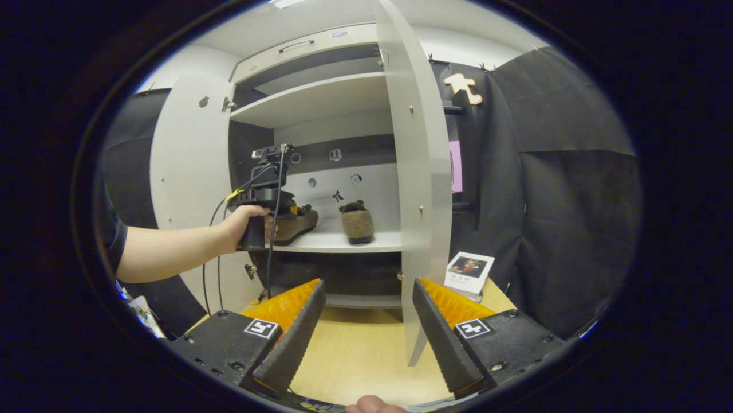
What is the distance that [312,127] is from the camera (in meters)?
0.619

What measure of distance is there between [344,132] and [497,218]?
91.1 cm

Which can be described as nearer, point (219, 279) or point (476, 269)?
point (219, 279)

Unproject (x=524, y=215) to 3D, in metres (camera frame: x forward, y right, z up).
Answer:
(0.756, 0.884, -0.031)

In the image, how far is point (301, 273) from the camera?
623 mm

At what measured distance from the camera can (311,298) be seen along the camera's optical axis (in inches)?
4.38

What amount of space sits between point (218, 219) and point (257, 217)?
231mm

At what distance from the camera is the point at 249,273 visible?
45.6 centimetres

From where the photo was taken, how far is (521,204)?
758mm

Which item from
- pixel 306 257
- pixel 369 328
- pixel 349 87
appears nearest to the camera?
pixel 349 87

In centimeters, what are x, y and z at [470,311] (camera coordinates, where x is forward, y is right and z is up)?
(8.2, 6.1, -6.8)

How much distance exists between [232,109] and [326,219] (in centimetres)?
57.4

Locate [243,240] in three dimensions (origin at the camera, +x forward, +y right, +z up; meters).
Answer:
(0.247, -0.205, -0.055)

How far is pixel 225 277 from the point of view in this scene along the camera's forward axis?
0.355m

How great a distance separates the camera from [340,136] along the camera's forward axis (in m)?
0.619

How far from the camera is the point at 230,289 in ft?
1.182

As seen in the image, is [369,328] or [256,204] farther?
[369,328]

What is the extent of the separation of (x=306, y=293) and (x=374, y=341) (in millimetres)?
462

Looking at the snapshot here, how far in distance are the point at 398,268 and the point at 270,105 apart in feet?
2.393

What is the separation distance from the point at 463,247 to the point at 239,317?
1.082m

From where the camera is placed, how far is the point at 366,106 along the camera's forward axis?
20.33 inches

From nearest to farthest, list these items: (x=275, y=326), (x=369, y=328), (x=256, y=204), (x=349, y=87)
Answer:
(x=275, y=326)
(x=256, y=204)
(x=349, y=87)
(x=369, y=328)
